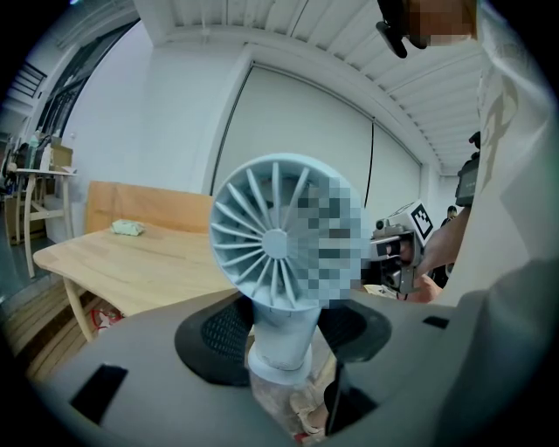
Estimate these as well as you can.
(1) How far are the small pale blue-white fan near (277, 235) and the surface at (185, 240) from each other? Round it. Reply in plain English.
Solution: Straight-line distance, the small pale blue-white fan near (277, 235) to the surface at (185, 240): 79 cm.
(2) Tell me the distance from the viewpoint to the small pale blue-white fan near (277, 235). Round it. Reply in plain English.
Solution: From the lens, the small pale blue-white fan near (277, 235) is about 6 cm away.
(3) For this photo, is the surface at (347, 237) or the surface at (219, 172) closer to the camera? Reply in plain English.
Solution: Of the two, the surface at (347, 237) and the surface at (219, 172), the one nearest the camera is the surface at (347, 237).
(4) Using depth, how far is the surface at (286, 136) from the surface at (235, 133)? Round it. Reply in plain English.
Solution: Going straight from the surface at (286, 136) to the surface at (235, 133) covers 47 cm.
